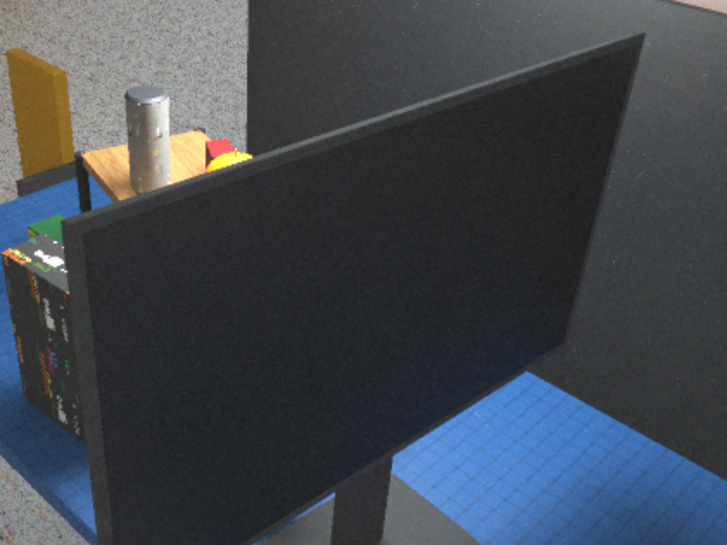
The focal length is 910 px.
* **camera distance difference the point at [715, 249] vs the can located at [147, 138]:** 26.3 centimeters
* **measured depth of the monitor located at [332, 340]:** 74.9 centimeters
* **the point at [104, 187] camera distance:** 118.7 centimeters
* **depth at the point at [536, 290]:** 97.1 centimeters
